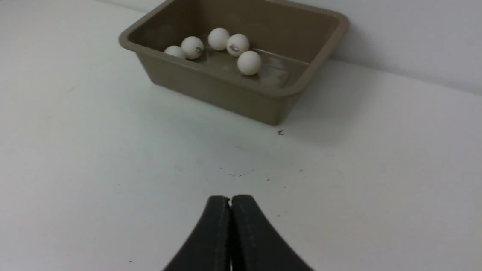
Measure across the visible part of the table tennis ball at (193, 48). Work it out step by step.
Real span ≈ 4.0 cm
Edges: (188, 37), (198, 57)
Span in pixels = √((198 - 188)² + (57 - 37)²) = 22 px
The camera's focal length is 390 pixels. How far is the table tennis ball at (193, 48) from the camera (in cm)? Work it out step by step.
Distance from the camera = focal length × real span / span in pixels = 390 × 4.0 / 22 = 70.9 cm
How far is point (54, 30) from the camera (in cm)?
80.3
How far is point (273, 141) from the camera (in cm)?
55.1
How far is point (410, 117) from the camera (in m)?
0.571
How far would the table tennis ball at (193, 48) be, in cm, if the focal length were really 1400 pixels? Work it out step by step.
Distance from the camera = focal length × real span / span in pixels = 1400 × 4.0 / 22 = 254.5 cm
